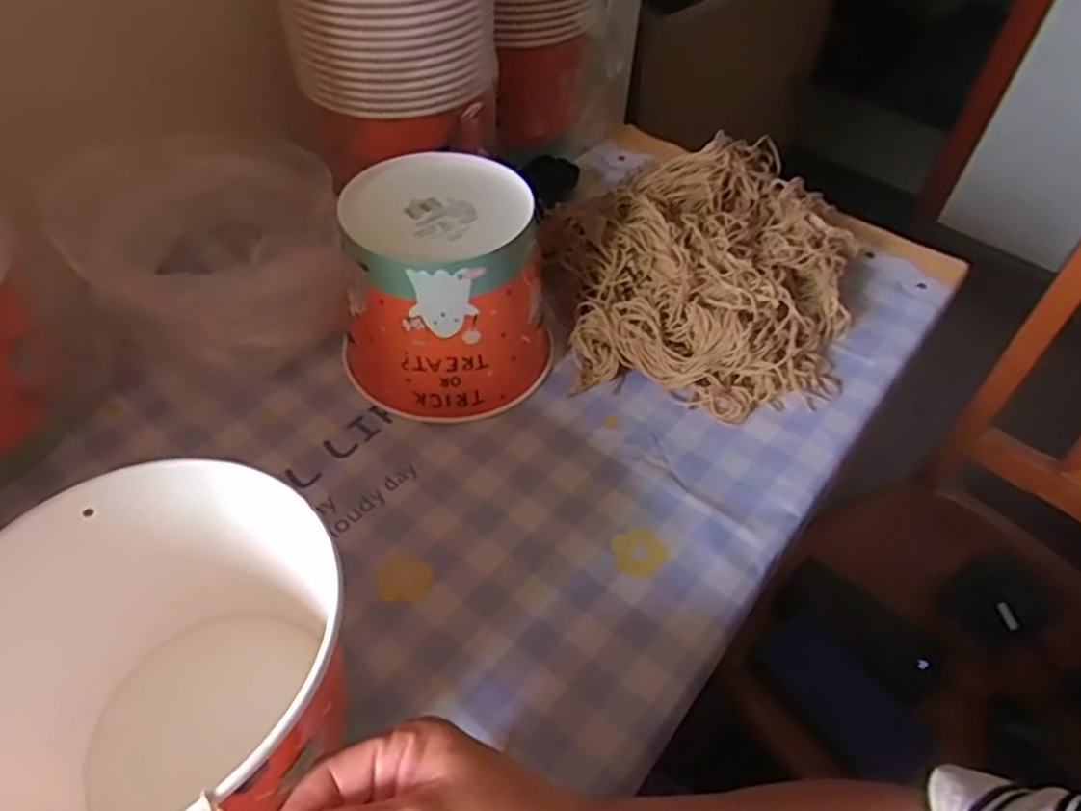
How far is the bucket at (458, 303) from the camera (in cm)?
52.6
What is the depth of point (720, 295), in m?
0.585
